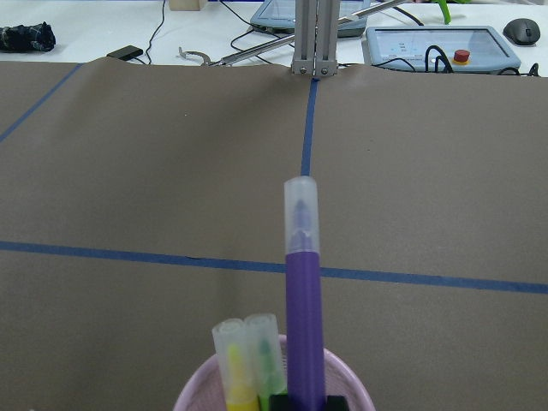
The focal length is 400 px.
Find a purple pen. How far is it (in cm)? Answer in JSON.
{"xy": [303, 287], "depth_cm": 16.6}
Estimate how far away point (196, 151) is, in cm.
48.2
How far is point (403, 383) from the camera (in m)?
0.28
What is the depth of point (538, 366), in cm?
28.3
